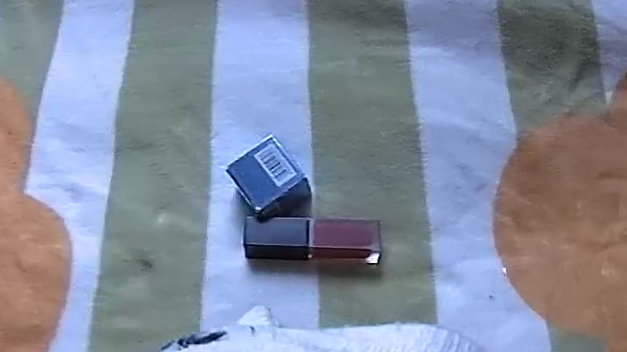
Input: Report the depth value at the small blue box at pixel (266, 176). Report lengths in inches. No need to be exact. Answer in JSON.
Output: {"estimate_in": 15}
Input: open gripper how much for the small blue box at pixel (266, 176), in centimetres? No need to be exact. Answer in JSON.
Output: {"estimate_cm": 4}
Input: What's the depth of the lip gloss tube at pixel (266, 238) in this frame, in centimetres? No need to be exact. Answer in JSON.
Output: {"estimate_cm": 37}
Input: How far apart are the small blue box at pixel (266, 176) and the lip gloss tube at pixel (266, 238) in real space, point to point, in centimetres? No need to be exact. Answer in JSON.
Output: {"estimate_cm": 4}
